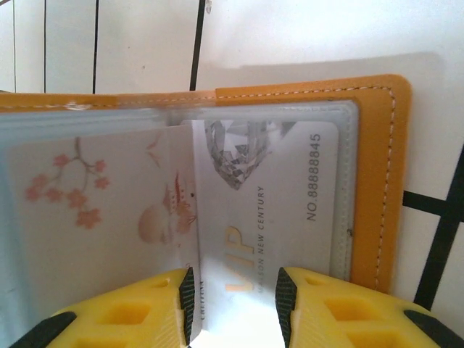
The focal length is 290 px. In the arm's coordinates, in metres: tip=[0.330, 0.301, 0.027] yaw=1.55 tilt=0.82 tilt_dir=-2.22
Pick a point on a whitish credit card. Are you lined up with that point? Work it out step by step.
Whitish credit card: at (290, 196)
Spot straight below the gripper: (254, 275)
Gap right in the image ≈ 0.015 m
Gap up in the image ≈ 0.028 m
Image right, in the arm's axes = (cos(yaw), sin(yaw)) = (cos(1.55), sin(1.55)) = (0.021, 1.000)
Image up, in the arm's axes = (-sin(yaw), cos(yaw)) = (-1.000, 0.021)
Move = gap right × image right + gap up × image up = 0.015 × (0.021, 1.000) + 0.028 × (-1.000, 0.021) = (-0.028, 0.016) m
Goal = tip + move = (0.330, 0.301) + (-0.028, 0.016) = (0.302, 0.317) m
Length of the move = √((-0.028)² + 0.016²) = 0.032 m
Lined up (within 0.02 m)? 0.032 ≥ 0.02, so no
